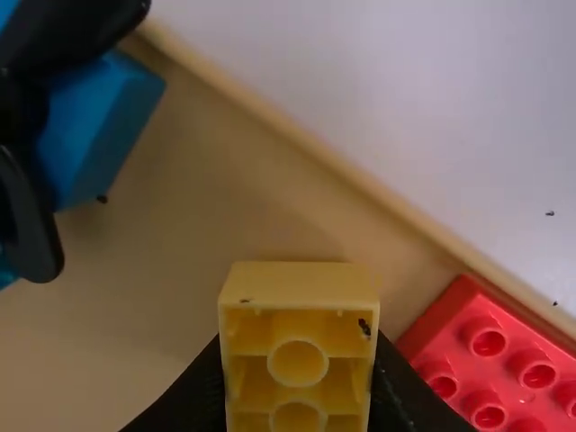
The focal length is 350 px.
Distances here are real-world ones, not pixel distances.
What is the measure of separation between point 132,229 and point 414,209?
0.073 metres

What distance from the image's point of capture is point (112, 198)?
3.52 inches

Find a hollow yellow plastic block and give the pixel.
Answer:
(299, 286)

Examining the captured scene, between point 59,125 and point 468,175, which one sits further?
point 468,175

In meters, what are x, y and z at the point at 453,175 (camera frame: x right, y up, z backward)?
(0.039, 0.011, -0.087)

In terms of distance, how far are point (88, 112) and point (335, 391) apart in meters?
0.075

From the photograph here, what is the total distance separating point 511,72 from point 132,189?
95mm

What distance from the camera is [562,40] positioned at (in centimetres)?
7.7

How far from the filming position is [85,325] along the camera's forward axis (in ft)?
0.335

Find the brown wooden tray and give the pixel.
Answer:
(226, 199)

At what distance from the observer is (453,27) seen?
0.077 m

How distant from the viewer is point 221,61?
0.264ft

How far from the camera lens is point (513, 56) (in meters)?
0.078

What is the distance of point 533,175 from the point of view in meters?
0.087

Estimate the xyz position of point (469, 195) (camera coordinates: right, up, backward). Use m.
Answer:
(0.044, 0.006, -0.089)

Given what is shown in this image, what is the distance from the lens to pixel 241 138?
8.4cm

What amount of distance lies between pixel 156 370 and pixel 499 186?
110 millimetres
